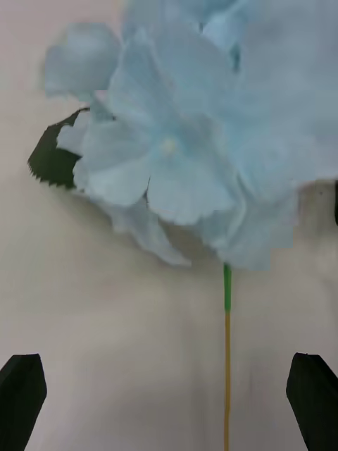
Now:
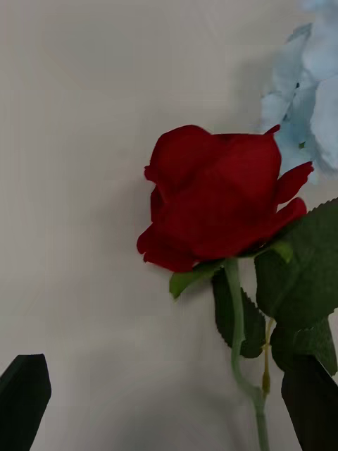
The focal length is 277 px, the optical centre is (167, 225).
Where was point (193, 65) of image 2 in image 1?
out of view
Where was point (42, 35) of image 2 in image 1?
out of view
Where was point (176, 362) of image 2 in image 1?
[307, 245]
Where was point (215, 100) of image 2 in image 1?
out of view
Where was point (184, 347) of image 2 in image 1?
[315, 235]
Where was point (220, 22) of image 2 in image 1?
out of view
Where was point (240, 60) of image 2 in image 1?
out of view
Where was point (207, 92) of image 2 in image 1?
out of view
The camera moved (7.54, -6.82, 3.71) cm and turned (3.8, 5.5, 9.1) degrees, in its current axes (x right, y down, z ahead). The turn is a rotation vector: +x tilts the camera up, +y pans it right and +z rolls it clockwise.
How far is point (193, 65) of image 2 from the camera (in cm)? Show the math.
Match in image 1: out of view, so can't triangulate
Estimated depth ~ 19.2 cm
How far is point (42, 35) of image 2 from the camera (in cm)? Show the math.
Match in image 1: out of view, so can't triangulate
Estimated depth ~ 17.0 cm
